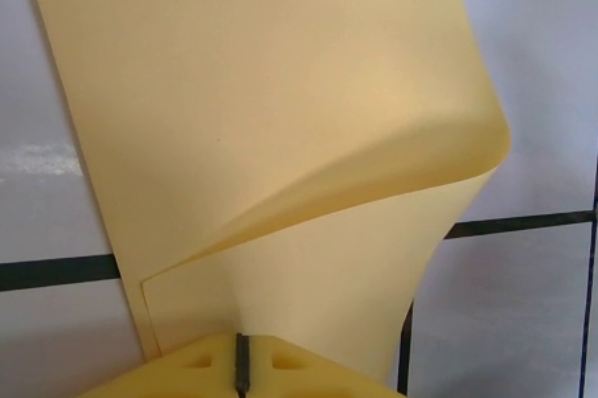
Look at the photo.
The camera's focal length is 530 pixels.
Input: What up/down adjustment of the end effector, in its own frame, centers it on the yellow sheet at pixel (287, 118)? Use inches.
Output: up: 1.5
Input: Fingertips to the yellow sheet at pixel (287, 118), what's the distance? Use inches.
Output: 1.8
